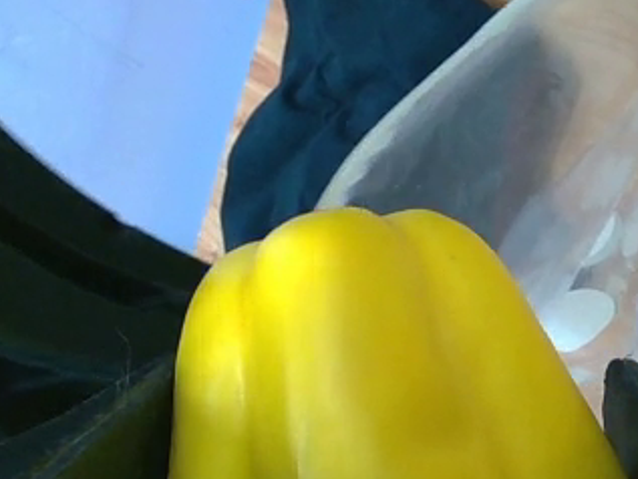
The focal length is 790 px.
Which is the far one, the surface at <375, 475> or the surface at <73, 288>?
the surface at <73, 288>

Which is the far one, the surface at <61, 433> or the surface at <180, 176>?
the surface at <180, 176>

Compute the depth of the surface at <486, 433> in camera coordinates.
102 mm

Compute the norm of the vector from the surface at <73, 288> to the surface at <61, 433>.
48 mm

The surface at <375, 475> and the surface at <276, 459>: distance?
14 mm

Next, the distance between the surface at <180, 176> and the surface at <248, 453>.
704 mm

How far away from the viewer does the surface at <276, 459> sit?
100 mm

